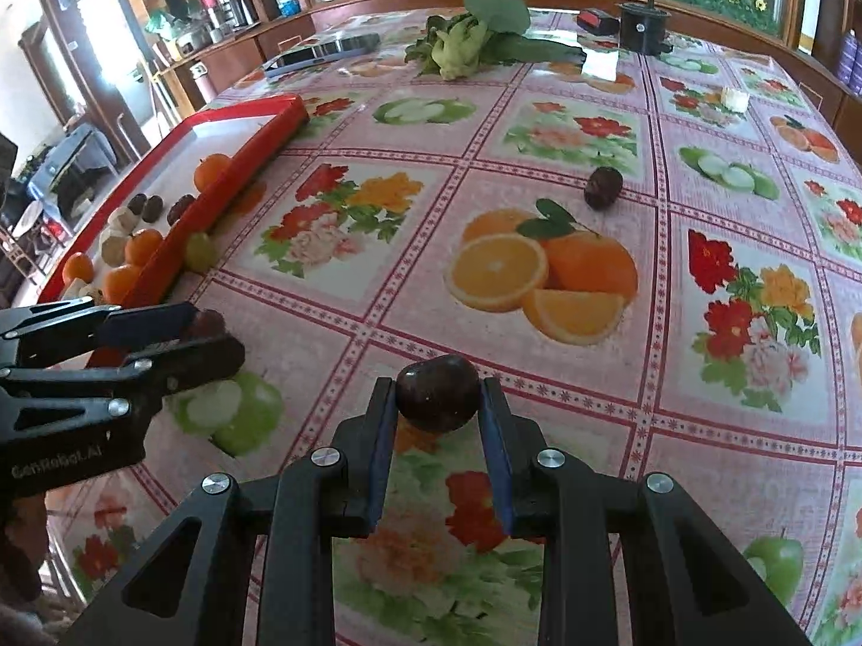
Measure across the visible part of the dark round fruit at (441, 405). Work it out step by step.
Actual size ≈ 2.4 cm
Endpoints: (428, 360), (449, 431)
Apparent size = √((449 - 428)² + (431 - 360)²) = 74 px
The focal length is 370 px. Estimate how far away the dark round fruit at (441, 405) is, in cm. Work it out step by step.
Distance from the camera = focal length · actual size / apparent size = 370 · 2.4 / 74 = 12.0 cm
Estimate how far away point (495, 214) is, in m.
0.187
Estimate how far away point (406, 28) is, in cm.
44.6
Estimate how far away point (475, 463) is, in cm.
12.0
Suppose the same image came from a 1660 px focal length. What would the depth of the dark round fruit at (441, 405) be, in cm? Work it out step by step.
Distance from the camera = focal length · actual size / apparent size = 1660 · 2.4 / 74 = 53.8 cm
